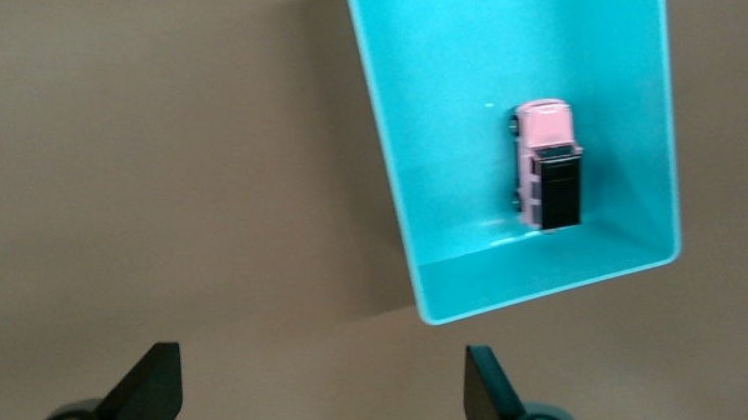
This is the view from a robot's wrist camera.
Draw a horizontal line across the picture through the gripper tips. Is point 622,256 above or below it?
Above.
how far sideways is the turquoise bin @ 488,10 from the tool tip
13.8 centimeters right.
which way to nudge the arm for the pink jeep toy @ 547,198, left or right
Right.
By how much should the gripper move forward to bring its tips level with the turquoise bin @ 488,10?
32.3 centimeters.
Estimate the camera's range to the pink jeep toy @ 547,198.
47.2 centimeters.
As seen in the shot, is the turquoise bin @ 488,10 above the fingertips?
Yes.
